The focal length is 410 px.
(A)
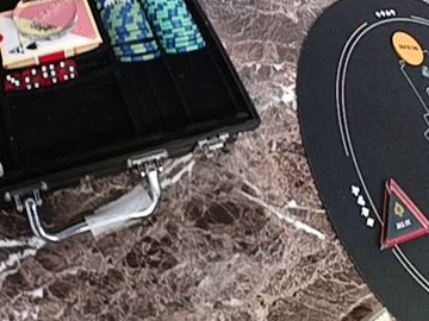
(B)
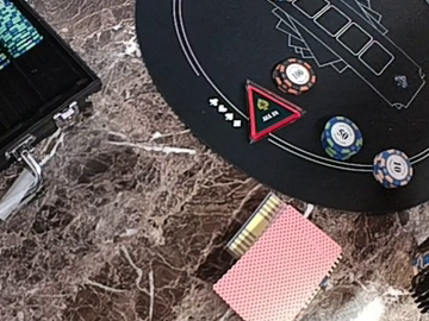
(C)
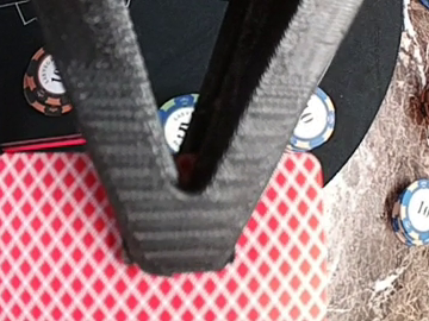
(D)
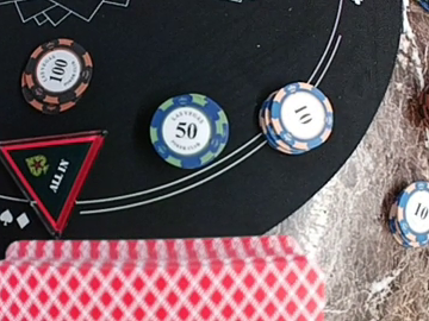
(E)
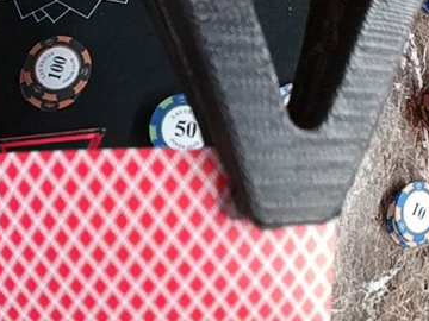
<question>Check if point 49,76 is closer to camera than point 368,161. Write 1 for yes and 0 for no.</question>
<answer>1</answer>
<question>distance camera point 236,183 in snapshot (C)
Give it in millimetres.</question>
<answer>About 68 millimetres</answer>
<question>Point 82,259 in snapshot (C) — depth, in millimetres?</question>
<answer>About 67 millimetres</answer>
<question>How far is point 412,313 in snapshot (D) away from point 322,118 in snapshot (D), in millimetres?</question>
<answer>About 156 millimetres</answer>
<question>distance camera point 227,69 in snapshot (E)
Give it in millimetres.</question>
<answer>About 53 millimetres</answer>
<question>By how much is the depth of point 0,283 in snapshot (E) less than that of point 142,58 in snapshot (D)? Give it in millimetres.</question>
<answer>177 millimetres</answer>
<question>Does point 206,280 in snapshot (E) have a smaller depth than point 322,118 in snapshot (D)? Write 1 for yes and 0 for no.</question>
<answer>1</answer>
